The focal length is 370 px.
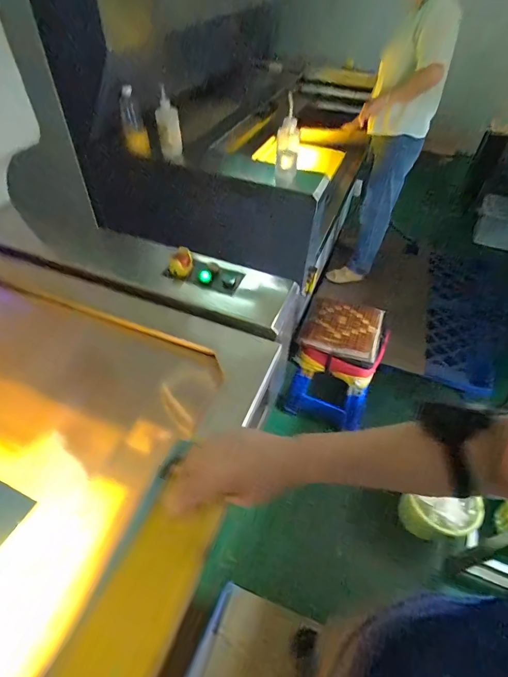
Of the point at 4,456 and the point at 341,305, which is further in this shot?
the point at 341,305

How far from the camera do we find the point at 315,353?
4.802 ft

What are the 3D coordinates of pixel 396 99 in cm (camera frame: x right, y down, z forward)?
(65.6, -110.1, 170.8)

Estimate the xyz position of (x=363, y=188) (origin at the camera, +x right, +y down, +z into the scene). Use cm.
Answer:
(76.5, -105.0, 259.4)

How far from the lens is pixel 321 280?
236.3 cm

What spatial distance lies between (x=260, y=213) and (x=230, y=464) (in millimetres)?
1155

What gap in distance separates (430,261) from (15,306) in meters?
2.310

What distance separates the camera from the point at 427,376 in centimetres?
183.3

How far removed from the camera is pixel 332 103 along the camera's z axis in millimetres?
2431

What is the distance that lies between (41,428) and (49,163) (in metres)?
0.666

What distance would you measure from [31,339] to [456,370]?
1851 millimetres

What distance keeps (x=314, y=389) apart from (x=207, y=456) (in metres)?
1.204

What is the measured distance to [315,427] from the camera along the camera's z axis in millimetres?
1719

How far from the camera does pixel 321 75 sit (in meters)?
2.095

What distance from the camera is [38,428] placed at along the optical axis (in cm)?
90.7

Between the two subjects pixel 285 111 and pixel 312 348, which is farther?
pixel 312 348

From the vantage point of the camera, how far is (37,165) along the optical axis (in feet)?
3.057

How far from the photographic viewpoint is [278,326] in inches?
56.45

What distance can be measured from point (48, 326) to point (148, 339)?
43.2cm

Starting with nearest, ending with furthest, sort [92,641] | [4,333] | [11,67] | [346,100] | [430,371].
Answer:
1. [92,641]
2. [11,67]
3. [4,333]
4. [430,371]
5. [346,100]

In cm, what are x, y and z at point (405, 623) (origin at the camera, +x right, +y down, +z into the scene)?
(14.4, 27.0, 35.1)

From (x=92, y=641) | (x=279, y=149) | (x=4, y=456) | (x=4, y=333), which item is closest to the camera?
(x=92, y=641)

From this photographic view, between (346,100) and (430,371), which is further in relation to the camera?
(346,100)
